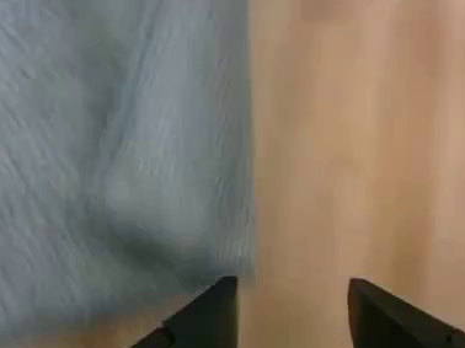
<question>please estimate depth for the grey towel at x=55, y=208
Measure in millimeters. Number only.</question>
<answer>97</answer>
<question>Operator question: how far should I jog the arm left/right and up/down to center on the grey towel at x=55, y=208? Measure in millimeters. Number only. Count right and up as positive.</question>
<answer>[-60, +26]</answer>
